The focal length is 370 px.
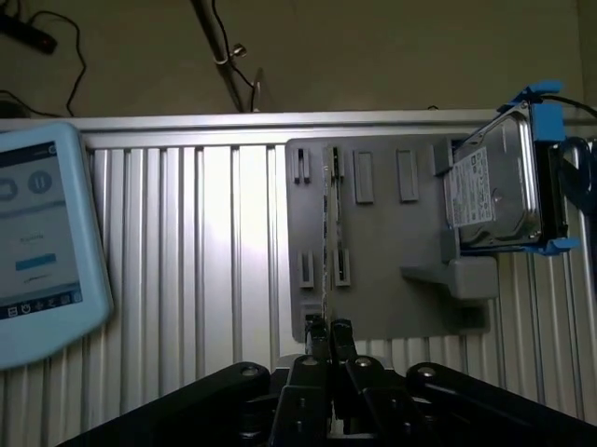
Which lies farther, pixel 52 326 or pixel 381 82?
pixel 381 82

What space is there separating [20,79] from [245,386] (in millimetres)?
1653

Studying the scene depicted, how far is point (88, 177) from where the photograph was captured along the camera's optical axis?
370 mm

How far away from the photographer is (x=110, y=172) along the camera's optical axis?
399mm

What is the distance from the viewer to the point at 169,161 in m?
0.401

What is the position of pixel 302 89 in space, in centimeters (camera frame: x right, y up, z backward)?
(1.7, 49.1, -130.2)

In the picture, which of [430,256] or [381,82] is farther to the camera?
[381,82]

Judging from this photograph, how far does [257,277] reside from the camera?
0.391 metres

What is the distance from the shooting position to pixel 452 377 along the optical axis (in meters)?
0.099

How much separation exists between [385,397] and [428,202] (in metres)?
0.330

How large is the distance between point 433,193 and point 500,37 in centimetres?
130.5

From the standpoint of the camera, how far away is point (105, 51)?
131.6 centimetres

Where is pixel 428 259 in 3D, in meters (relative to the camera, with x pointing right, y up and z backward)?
(0.137, -0.033, -0.383)

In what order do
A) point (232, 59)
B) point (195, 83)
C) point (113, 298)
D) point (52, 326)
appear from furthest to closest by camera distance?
point (195, 83) > point (232, 59) > point (113, 298) > point (52, 326)

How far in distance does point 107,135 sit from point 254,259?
21.8 centimetres

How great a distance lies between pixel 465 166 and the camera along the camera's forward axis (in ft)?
1.094

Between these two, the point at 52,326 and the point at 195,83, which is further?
the point at 195,83

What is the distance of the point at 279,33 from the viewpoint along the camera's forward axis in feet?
4.354

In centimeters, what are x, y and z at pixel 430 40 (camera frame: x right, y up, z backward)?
(48.6, 68.7, -133.4)

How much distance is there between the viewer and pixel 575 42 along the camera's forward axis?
4.391ft

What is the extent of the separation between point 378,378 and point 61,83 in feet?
5.193

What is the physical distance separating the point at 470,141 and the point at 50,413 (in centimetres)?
49.2

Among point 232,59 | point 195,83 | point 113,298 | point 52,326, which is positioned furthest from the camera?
point 195,83
